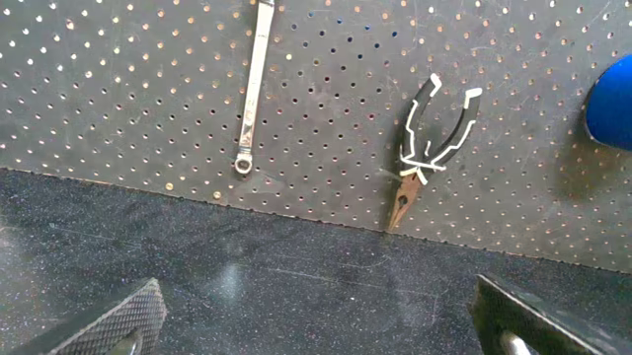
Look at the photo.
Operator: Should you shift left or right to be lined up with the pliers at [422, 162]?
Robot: Right
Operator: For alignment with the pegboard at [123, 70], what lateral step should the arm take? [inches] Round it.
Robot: 7 inches left
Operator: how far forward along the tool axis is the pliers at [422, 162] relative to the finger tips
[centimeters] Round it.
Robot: 22 centimeters
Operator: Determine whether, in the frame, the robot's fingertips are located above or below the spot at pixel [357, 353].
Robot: Above
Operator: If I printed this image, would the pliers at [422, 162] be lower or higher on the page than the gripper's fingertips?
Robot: Higher
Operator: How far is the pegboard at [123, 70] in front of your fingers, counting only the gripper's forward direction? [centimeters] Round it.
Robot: 23 centimeters
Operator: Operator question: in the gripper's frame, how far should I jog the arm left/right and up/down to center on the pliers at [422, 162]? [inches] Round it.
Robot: 4 inches right, 2 inches down
